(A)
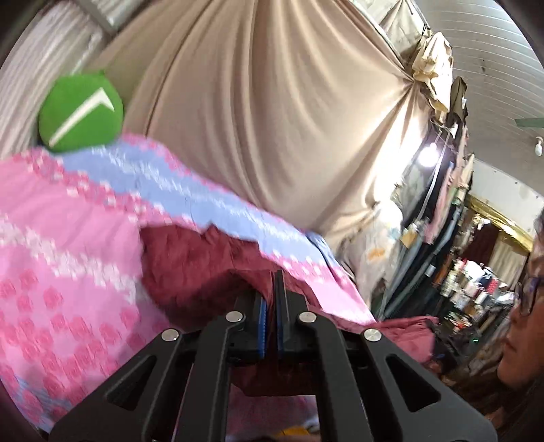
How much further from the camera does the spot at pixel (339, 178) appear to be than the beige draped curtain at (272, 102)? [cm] ~33.6cm
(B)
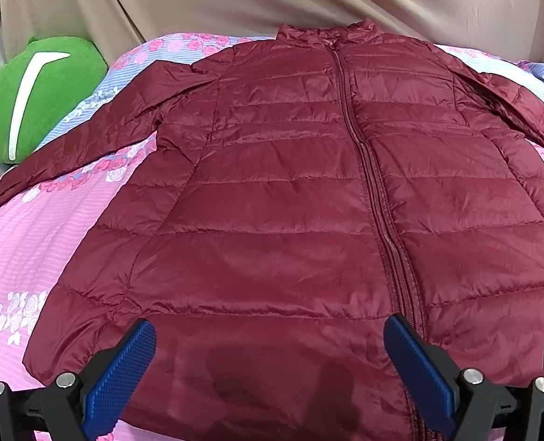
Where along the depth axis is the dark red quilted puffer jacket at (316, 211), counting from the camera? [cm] ~22.2cm
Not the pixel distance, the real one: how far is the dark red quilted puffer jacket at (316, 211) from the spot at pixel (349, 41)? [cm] ~40.6cm
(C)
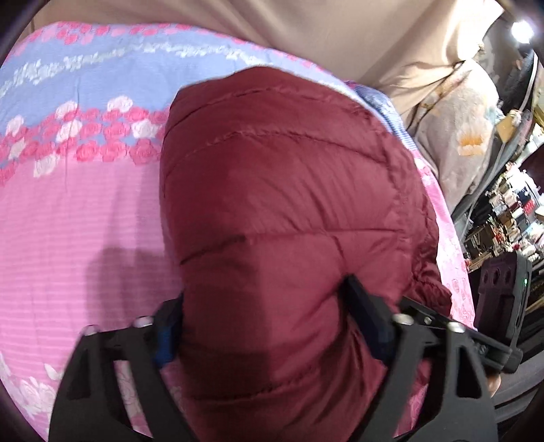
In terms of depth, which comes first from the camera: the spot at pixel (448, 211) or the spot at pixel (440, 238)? The spot at pixel (440, 238)
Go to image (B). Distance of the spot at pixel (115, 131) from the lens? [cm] ~39.3cm
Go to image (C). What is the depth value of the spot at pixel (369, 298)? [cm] ~8.4cm
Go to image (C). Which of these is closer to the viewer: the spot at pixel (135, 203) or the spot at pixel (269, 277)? The spot at pixel (269, 277)
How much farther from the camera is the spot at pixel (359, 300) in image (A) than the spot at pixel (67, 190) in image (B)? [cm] 62.6cm
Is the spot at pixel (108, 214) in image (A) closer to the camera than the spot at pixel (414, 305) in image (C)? Nope
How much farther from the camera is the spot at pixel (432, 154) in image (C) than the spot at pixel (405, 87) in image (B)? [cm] 13.8cm
